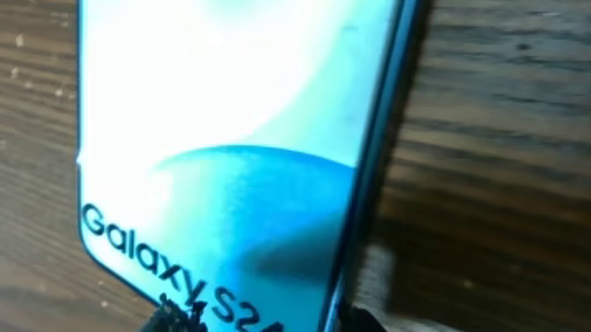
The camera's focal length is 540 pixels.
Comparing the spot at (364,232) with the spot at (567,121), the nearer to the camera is the spot at (567,121).
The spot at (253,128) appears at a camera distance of 99 millimetres.
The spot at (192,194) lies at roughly 113 millimetres from the camera.
